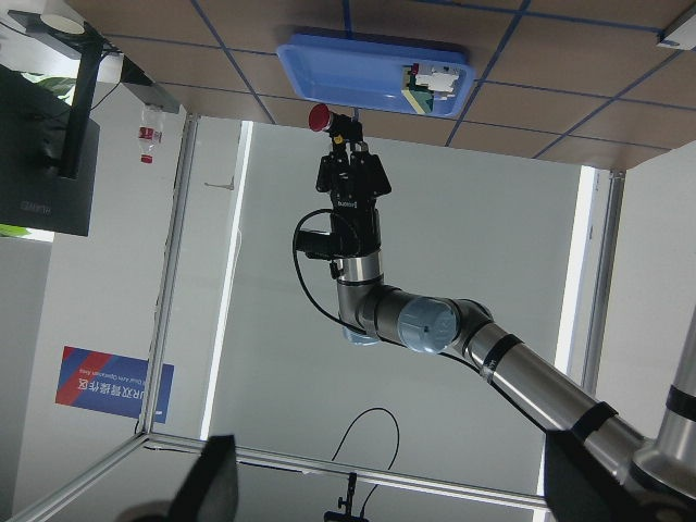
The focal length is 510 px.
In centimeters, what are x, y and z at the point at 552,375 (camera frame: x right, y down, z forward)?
(27.4, 15.5, 68.3)

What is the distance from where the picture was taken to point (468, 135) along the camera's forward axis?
1252mm

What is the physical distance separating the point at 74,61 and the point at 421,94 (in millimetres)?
1019

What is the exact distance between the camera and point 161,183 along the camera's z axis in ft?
8.34

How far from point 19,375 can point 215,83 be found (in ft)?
7.29

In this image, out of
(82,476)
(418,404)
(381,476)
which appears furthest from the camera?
(418,404)

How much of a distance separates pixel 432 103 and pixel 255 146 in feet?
5.73

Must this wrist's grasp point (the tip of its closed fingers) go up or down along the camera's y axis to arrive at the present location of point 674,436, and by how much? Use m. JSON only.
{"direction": "down", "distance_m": 0.104}

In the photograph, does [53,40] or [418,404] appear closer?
[53,40]

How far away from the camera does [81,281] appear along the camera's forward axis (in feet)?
8.39

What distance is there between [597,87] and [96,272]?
242.7 cm

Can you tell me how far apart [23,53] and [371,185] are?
46.89 inches

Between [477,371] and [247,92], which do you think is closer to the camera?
[477,371]

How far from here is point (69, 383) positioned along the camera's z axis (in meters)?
2.55

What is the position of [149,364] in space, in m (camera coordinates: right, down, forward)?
(-0.556, 0.287, 1.401)

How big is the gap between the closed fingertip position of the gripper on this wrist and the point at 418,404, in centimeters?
242.8

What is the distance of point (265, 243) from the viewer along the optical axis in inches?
100.95

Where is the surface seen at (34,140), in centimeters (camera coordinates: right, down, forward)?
(-69.8, -26.6, 111.2)

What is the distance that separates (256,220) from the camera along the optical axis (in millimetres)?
2567

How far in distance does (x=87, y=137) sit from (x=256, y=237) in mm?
1293

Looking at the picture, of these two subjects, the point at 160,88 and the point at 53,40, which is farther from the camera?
the point at 160,88

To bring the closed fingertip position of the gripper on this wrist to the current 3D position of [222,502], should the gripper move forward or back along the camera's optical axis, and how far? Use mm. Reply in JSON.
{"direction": "back", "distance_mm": 31}

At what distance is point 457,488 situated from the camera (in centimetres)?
138.3

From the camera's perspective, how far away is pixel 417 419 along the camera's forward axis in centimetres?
247.7

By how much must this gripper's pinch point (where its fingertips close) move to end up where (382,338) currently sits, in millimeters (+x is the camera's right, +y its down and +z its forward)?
(37, 61, 613)

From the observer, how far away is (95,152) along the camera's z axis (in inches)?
53.04

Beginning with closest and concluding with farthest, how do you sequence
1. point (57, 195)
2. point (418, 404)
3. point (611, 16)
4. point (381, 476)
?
1. point (611, 16)
2. point (57, 195)
3. point (381, 476)
4. point (418, 404)
